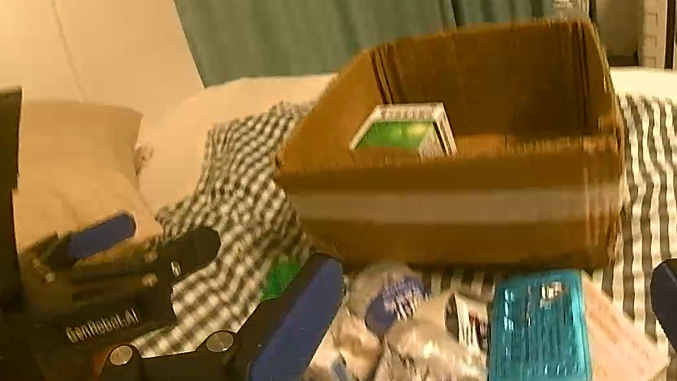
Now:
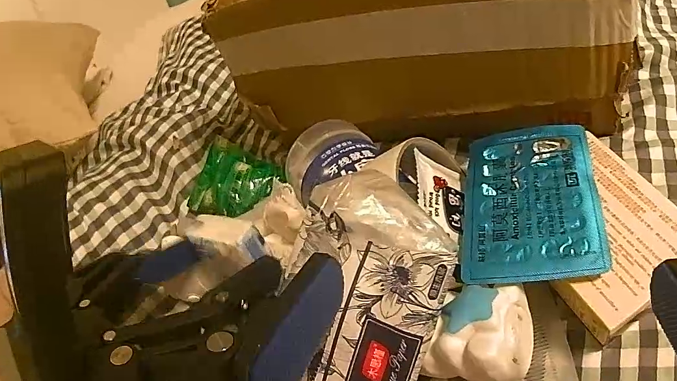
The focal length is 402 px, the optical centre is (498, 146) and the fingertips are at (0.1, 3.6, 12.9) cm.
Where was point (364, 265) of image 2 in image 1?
out of view
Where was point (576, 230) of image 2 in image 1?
[569, 356]
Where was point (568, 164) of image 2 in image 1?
[566, 305]
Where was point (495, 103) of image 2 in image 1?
[514, 252]
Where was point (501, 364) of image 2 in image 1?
out of view
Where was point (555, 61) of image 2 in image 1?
[560, 228]
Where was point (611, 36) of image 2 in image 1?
[602, 211]
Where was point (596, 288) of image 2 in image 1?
out of view
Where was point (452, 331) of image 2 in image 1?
out of view
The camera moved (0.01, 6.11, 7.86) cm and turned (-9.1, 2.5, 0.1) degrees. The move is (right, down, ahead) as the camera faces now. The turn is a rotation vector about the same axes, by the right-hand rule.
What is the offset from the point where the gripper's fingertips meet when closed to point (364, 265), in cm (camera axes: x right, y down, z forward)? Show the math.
In image 1: out of view, so can't triangulate
Estimated depth ~ 15.0 cm
Right of the camera ~ -5.4 cm
Down from the camera ~ 4.8 cm
From the fingertips = (right, down, depth) - fingertips = (-5.4, 4.8, 15.0) - (0.1, 3.6, 12.9) = (-5.5, 1.2, 2.1) cm
Would closing now pinch that exact spot? no
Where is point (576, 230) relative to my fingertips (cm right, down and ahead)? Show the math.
In image 1: (569, 356)
Lens distortion: too large to triangulate
Estimated depth ~ 18.4 cm
Right of the camera = (x - centre x) * depth / focal length = (576 - 498) * 18.4 / 402 = 3.6 cm
Down from the camera = (y - centre y) * depth / focal length = (230 - 146) * 18.4 / 402 = 3.8 cm
From the fingertips = (right, down, depth) - fingertips = (3.6, 3.8, 18.4) - (0.1, 3.6, 12.9) = (3.5, 0.2, 5.5) cm
Would closing now pinch that exact spot? no
